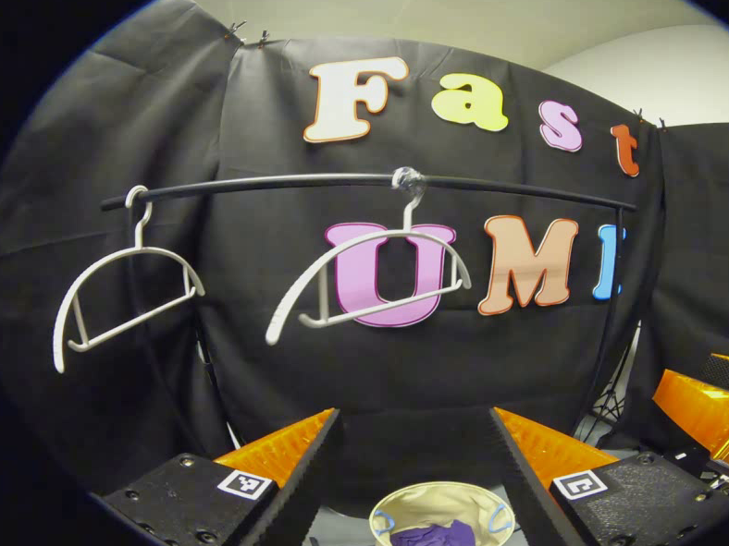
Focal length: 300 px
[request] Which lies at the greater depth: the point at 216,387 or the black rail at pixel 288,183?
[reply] point at 216,387
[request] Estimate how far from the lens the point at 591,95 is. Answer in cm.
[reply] 64.6
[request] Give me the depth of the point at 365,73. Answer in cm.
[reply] 64.7
